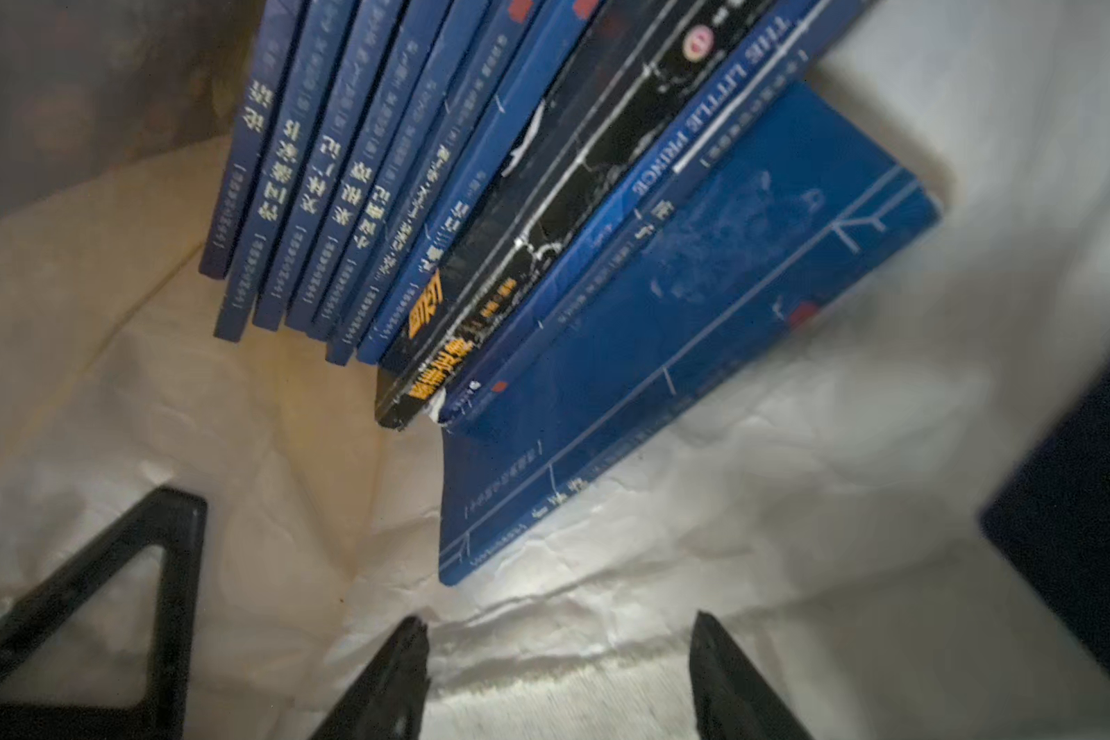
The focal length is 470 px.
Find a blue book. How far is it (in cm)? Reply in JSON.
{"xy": [805, 210], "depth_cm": 10.8}
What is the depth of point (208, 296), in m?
0.186
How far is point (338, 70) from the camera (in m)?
0.137
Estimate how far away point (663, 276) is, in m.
0.137
